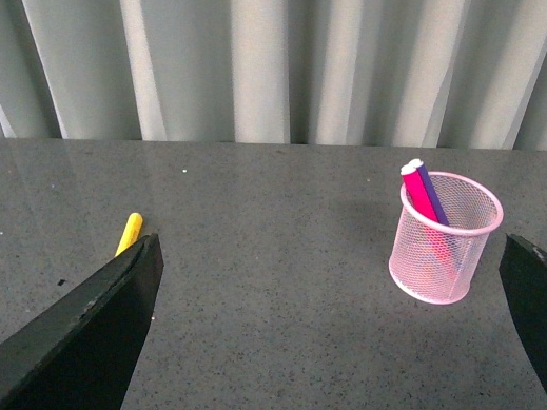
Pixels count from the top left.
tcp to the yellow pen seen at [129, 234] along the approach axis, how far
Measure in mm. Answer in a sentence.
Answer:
Moving straight along its axis, the tool tip reaches the level of the yellow pen seen at [129, 234] after 279 millimetres.
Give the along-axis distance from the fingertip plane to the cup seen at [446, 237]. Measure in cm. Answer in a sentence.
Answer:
The fingertips would come level with the cup seen at [446, 237] after a forward move of 19.8 centimetres.
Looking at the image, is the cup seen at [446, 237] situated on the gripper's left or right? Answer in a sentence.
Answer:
The cup seen at [446, 237] lies to the gripper's right.
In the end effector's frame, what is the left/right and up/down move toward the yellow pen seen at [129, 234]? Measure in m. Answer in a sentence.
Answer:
Aligning the claw with the yellow pen seen at [129, 234] in gripper coordinates takes 0.182 metres to the left and 0.226 metres down.
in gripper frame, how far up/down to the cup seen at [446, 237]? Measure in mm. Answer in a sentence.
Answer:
The gripper's vertical error to the cup seen at [446, 237], expressed in its own frame, is 162 millimetres down.
